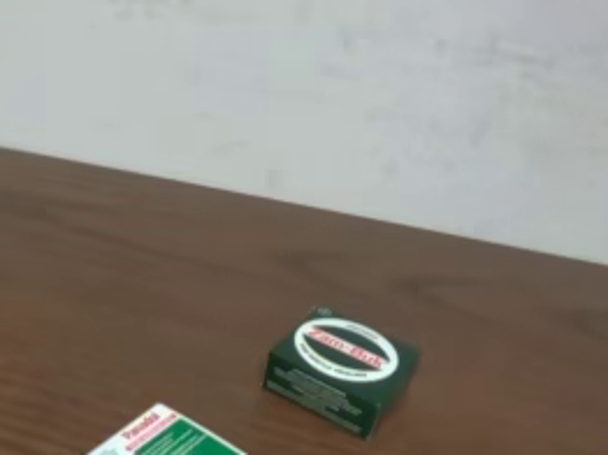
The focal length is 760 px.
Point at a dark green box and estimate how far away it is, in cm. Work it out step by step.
Location: (342, 367)
Endpoints: (284, 339), (398, 397)
Apparent size = √((398 − 284)² + (397 − 339)²) = 128 px
Real size ≈ 6.5 cm
Depth = focal length × real size / apparent size = 760 × 6.5 / 128 = 38.6 cm
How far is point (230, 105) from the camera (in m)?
0.585
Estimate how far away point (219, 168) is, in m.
0.614
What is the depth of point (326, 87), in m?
0.562
